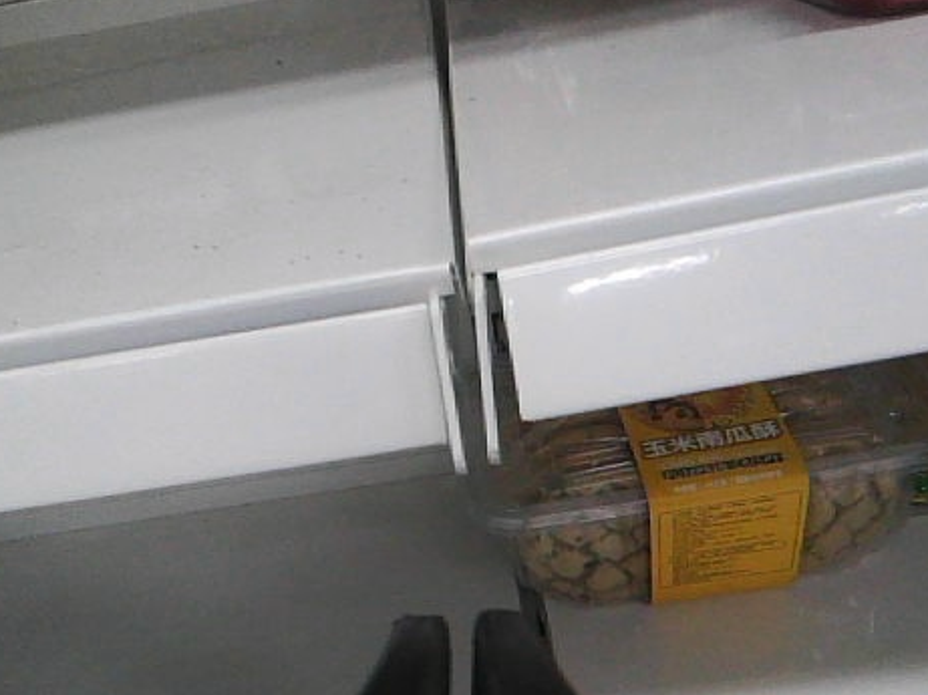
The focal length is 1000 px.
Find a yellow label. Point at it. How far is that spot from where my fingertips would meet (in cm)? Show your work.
Where the fingertips would meet: at (458, 685), depth ≈ 12.0 cm
Yellow label: at (721, 462), depth ≈ 46.7 cm
Forward = object depth - fingertip depth = 46.7 - 12.0 = 34.7 cm
Right of the fingertips ≈ 12.3 cm
Down from the fingertips ≈ -1.8 cm
Total distance = √(forward² + right² + down²) = √(34.7² + 12.3² + (-1.8)²) = 36.9 cm
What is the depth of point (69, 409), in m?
0.205
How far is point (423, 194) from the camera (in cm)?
23.8
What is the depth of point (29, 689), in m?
0.558
